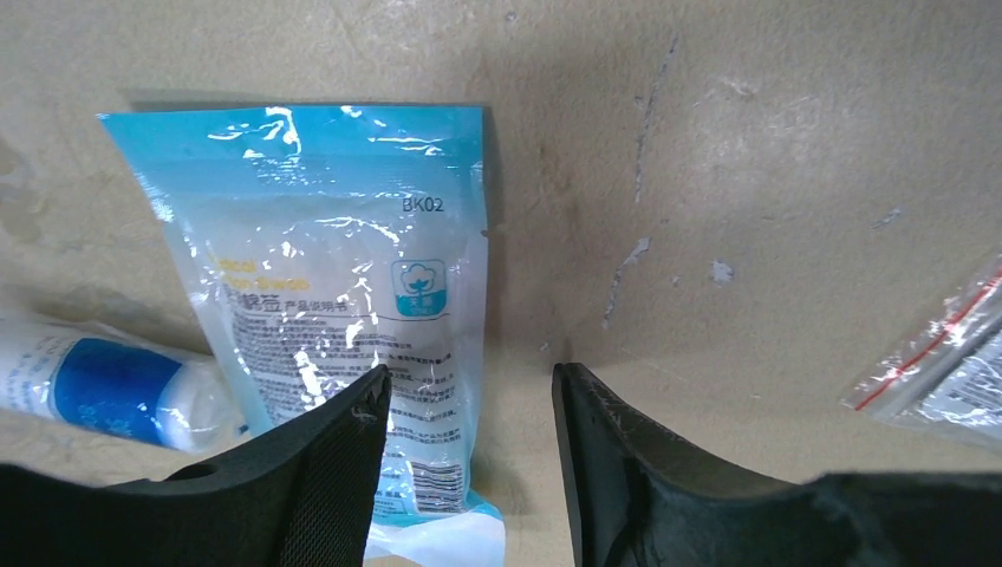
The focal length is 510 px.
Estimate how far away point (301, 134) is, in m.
0.116
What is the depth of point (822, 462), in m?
0.161
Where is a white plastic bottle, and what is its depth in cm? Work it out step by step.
Location: (134, 390)
Endpoints: (106, 433), (128, 337)
Apparent size = √((128 - 106)² + (433 - 337)²) = 98 px
True size ≈ 3.0 cm
Distance from the camera = focal length × true size / apparent size = 510 × 3.0 / 98 = 15.6 cm
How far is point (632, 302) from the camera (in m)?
0.137
